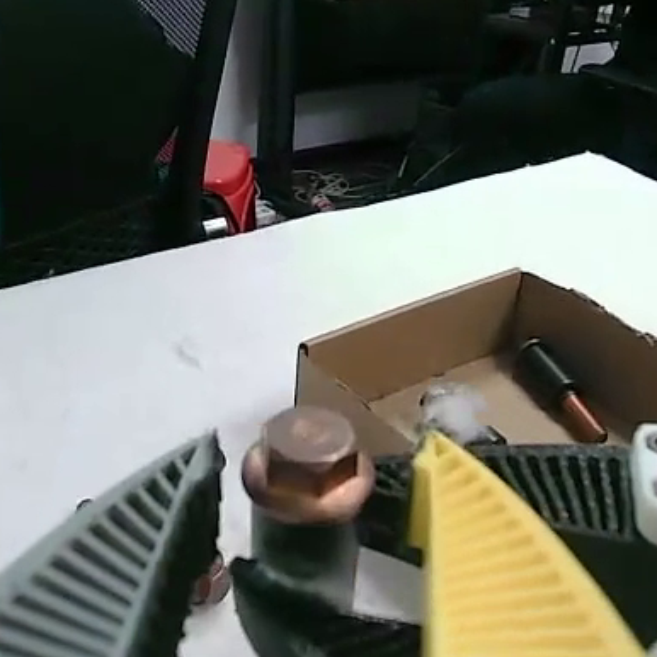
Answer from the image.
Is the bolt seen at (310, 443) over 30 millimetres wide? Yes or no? no
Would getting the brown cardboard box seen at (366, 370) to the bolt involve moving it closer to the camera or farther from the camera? closer
